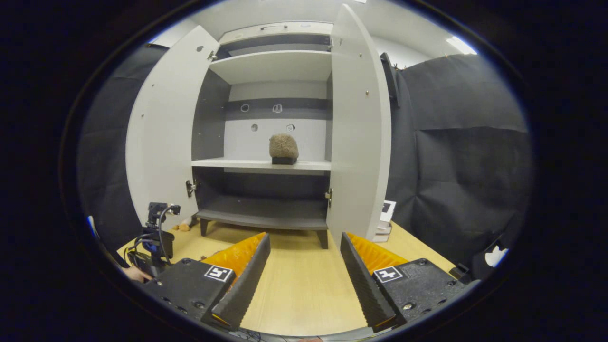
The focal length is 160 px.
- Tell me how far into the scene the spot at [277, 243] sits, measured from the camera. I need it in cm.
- 47.2 centimeters
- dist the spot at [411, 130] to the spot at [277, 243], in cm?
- 115.3 centimeters
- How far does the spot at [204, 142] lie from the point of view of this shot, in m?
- 0.479 meters
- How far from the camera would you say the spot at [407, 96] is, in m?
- 0.838 meters
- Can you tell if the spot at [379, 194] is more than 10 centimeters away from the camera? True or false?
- true
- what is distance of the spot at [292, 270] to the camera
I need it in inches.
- 13.4 inches
